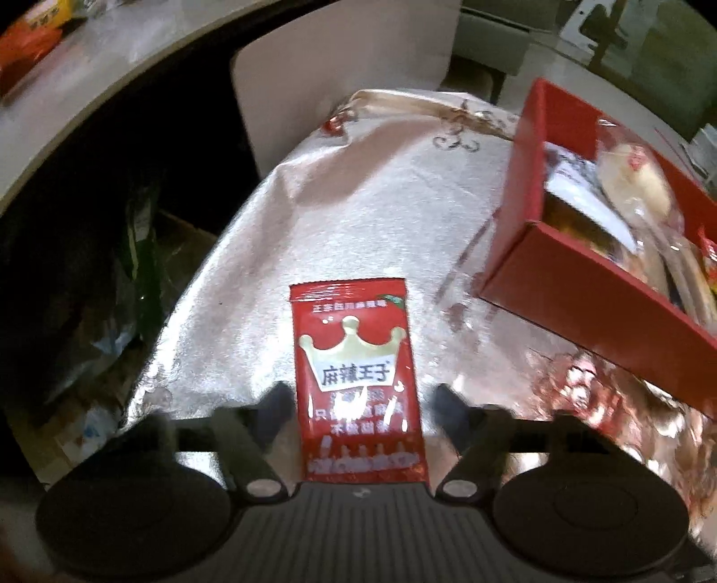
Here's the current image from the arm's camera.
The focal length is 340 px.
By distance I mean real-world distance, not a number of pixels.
Q: How distant is the spot at x=382, y=165 from the spot at x=512, y=292? No need to be exact. Don't use digits.
A: five inches
Q: The spot at x=86, y=274 and the spot at x=297, y=231: distance? No need to be exact. Don't use digits.
A: seven inches
Q: Need the closer of the spot at x=326, y=391 and the spot at x=319, y=185 to the camera.
A: the spot at x=326, y=391
Q: What's the length of the vector from the spot at x=319, y=185 to the spot at x=490, y=246? No need to be exact. Don't use digits.
A: four inches
Q: How far back is the spot at x=86, y=274 relative to the spot at x=512, y=292, as seen by the camera? No need to be exact. Don't use digits.
A: one inch
Q: How far does the spot at x=490, y=246 lie from the point of view of this shot? No need to be exact. Don't use digits.
A: eight inches
